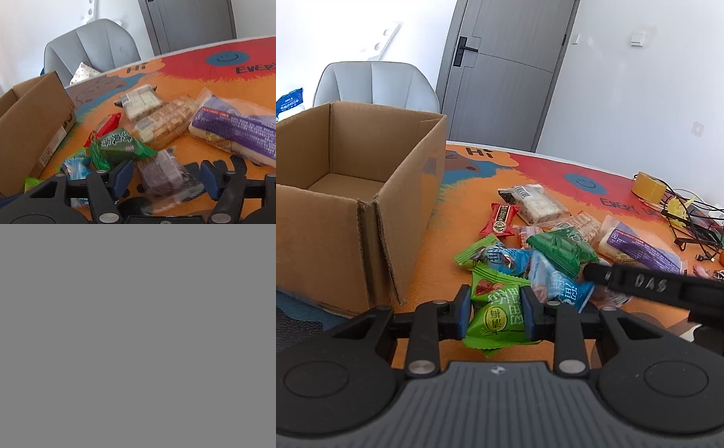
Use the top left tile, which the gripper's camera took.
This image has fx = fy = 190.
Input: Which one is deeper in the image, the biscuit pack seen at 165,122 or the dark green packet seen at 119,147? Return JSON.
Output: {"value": "biscuit pack"}
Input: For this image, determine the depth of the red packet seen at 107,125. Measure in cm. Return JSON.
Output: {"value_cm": 25.2}
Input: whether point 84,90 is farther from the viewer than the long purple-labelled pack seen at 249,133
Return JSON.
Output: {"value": true}
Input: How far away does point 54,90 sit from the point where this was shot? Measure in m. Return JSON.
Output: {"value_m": 0.276}
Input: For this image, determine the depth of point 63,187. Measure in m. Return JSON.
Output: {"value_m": 0.080}
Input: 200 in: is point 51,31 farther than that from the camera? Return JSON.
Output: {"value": false}
